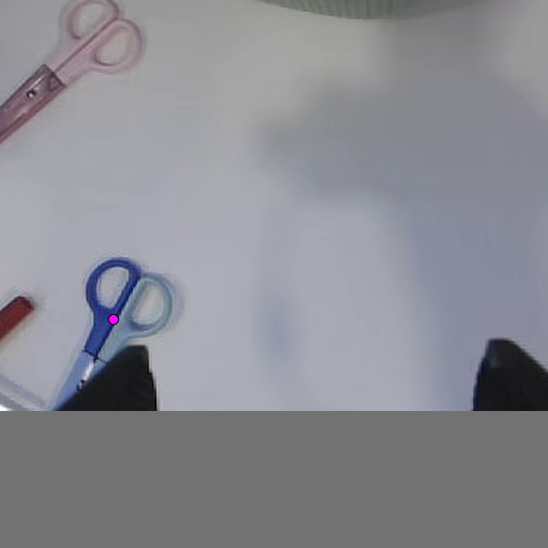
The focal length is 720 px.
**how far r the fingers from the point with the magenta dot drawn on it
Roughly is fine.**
Roughly 310 millimeters

